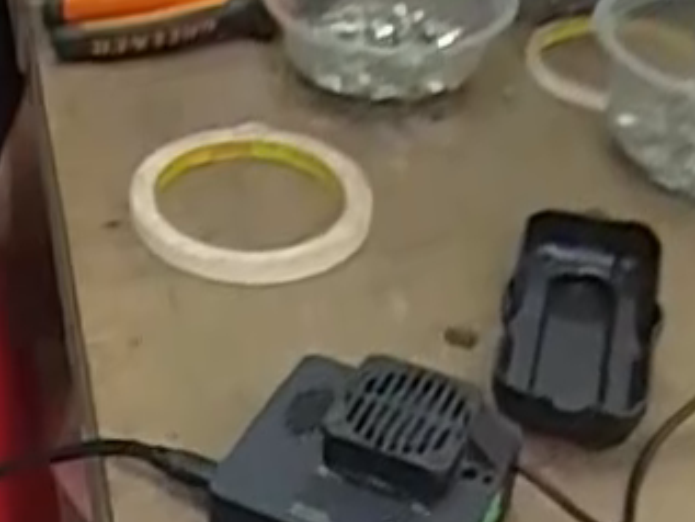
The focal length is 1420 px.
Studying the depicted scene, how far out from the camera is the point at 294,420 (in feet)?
1.466

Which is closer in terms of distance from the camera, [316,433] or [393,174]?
[316,433]

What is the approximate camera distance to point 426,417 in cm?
43.5

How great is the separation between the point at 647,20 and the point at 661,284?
0.501 ft

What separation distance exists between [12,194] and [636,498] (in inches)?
21.63

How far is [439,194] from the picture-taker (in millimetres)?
603

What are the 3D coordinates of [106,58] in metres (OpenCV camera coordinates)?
(-0.113, -0.095, 0.657)

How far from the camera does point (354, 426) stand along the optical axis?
16.86 inches

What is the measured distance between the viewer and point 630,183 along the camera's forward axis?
0.630 metres

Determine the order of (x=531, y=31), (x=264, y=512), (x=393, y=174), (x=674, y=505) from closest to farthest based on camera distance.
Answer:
(x=264, y=512)
(x=674, y=505)
(x=393, y=174)
(x=531, y=31)

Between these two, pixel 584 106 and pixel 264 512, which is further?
pixel 584 106

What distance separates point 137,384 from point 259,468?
0.084 metres

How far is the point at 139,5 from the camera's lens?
661mm

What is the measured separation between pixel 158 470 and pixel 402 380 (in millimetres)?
85

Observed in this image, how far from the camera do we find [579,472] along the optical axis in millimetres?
479

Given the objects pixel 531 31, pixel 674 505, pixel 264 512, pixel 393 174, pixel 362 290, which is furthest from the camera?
pixel 531 31

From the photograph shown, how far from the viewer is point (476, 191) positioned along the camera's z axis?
1.975 ft

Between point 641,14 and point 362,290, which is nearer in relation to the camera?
point 362,290

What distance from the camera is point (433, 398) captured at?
44.0cm

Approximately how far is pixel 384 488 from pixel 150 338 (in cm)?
13.5

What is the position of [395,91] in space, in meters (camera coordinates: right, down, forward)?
(0.021, -0.076, 0.640)

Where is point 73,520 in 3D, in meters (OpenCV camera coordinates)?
(-0.234, 0.222, 1.204)

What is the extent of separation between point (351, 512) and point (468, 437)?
0.138ft
